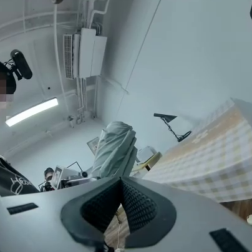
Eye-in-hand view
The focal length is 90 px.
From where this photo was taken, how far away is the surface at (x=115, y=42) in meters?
1.52

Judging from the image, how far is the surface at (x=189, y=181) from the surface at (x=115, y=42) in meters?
2.28

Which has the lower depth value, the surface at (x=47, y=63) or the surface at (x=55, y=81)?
surface at (x=47, y=63)

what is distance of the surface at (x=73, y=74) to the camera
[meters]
1.63

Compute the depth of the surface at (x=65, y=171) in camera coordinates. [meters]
0.21

